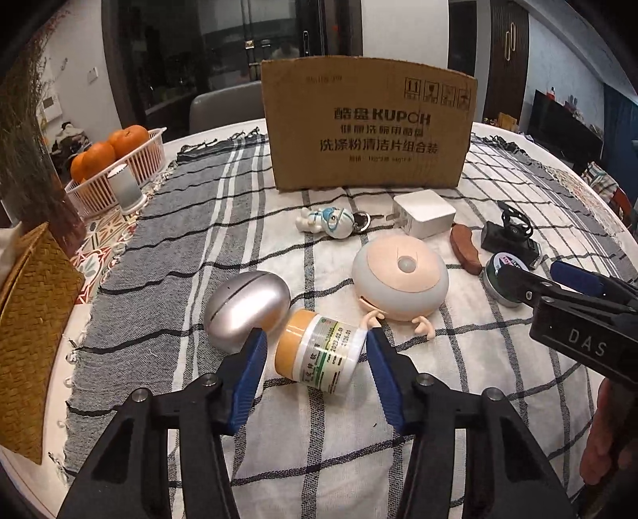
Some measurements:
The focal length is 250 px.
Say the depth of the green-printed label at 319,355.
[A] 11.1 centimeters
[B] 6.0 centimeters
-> A
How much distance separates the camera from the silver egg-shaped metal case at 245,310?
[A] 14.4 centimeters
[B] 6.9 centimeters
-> A
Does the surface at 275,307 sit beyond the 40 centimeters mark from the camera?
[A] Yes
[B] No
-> B
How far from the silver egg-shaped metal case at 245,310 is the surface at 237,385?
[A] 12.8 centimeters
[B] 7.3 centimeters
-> B
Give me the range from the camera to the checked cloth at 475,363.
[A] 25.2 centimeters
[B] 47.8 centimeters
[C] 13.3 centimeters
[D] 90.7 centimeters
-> C
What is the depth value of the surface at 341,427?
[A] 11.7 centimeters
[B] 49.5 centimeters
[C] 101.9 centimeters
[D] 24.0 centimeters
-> A
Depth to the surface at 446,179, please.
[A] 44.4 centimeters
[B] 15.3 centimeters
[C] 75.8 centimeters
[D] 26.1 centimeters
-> D
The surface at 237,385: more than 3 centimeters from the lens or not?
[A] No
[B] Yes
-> B
